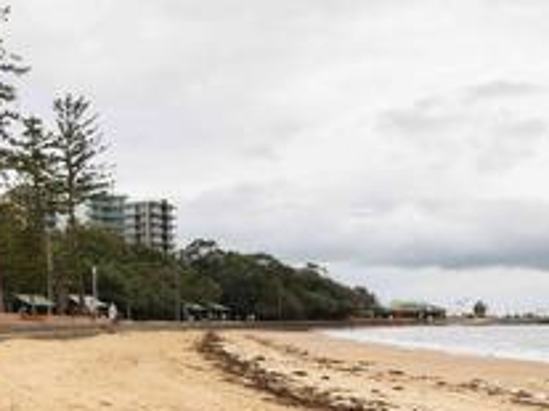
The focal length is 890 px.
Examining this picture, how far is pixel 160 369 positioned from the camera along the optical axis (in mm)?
15414

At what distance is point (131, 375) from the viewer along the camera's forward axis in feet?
43.0

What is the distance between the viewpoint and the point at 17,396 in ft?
25.7

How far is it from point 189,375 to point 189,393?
4340mm

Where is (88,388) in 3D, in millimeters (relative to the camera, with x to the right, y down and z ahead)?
(-2068, 2046, 9707)

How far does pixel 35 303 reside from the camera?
57.4m

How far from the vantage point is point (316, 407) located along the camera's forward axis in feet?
36.4

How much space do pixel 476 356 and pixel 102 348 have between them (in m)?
13.6

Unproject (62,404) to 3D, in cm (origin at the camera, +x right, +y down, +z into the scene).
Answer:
(-187, 176, 763)

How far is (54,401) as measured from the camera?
307 inches

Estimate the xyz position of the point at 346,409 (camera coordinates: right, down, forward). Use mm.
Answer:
(810, 2453, 10964)

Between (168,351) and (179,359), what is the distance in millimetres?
4016

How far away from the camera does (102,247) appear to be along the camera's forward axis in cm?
7107

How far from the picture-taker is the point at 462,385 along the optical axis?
1724 cm

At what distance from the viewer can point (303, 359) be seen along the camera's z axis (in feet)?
87.8
